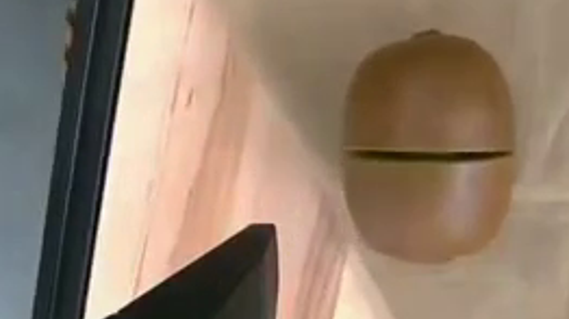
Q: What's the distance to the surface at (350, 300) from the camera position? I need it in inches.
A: 9.6 inches.
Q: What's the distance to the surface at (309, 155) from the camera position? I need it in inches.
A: 9.5 inches.
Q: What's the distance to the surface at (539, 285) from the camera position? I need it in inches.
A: 8.4 inches.
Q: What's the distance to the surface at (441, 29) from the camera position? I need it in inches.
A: 8.2 inches.
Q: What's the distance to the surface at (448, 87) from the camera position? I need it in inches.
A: 7.3 inches.
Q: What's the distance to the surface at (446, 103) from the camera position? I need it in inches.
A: 7.3 inches.
